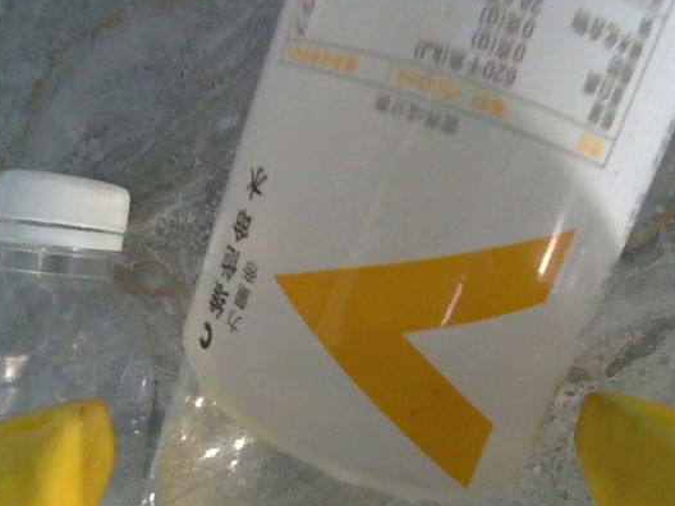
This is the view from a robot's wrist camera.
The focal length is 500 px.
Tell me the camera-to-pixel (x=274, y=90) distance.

Pixel (x=274, y=90) sits about 2.6 inches away.

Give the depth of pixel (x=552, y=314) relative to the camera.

The depth is 2.4 inches.

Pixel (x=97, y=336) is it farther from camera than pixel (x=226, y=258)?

yes

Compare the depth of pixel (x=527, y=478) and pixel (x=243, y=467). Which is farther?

Pixel (x=243, y=467), I'd say.

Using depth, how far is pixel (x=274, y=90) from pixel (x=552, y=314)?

Roughly 1.8 inches.

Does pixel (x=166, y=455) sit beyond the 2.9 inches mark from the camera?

yes

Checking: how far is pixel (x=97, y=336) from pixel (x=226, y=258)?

Approximately 4.1 inches.

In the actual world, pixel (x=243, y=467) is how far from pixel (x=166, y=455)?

The distance is about 1.0 inches.

